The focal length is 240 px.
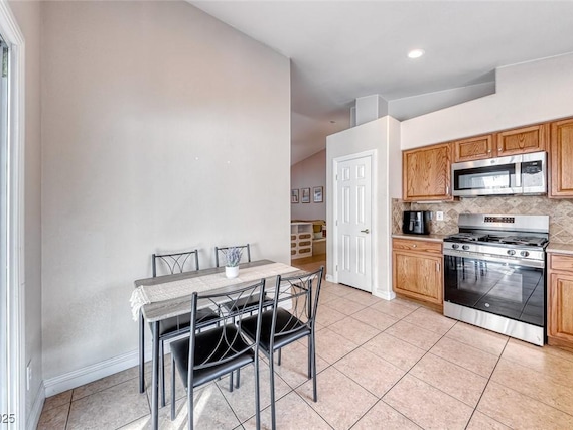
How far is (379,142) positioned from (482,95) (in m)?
1.50

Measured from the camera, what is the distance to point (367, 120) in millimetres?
3991

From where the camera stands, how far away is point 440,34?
2.48 metres

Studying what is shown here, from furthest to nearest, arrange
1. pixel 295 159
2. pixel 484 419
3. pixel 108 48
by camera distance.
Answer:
pixel 295 159 → pixel 108 48 → pixel 484 419

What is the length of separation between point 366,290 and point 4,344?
3.58 meters

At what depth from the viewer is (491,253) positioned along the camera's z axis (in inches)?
99.5

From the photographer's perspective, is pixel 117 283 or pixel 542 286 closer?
pixel 117 283

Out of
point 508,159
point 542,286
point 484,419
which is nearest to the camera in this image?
point 484,419

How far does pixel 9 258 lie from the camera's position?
3.66 feet

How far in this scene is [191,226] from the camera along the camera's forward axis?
219 centimetres

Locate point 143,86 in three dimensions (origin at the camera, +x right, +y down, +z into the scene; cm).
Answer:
(-115, -103, 192)

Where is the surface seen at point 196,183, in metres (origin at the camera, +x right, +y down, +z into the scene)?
(-0.82, -0.29, 2.21)

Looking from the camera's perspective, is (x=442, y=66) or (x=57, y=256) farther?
(x=442, y=66)

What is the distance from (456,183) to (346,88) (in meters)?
2.05

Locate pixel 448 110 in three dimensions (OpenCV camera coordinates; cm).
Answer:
(202, -131, 312)

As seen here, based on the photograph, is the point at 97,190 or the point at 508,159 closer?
the point at 97,190

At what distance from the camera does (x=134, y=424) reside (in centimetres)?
141

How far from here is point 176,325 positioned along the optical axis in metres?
1.61

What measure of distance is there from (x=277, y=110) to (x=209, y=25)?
1022 millimetres

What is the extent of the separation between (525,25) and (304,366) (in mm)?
3562

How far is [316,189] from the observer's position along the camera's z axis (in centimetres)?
843

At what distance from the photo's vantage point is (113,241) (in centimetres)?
180

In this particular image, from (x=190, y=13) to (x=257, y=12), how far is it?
605 mm
